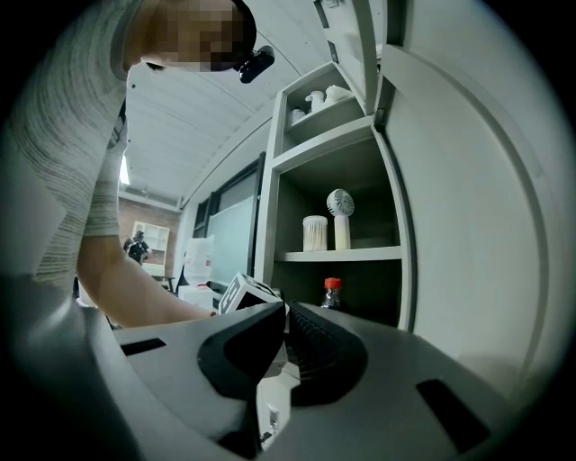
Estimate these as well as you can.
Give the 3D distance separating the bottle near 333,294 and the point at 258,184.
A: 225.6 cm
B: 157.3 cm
B: 157.3 cm
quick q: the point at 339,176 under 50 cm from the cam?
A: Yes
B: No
A: Yes
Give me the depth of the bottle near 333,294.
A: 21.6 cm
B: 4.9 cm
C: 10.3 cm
A: 21.6 cm
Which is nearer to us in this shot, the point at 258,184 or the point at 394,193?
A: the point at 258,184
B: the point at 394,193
B: the point at 394,193
